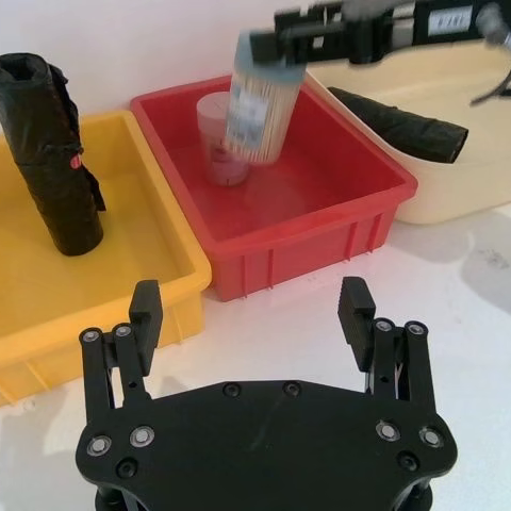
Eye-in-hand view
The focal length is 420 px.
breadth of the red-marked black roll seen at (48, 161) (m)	0.050
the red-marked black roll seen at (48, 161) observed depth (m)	0.308
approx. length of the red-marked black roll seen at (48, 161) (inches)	6.6
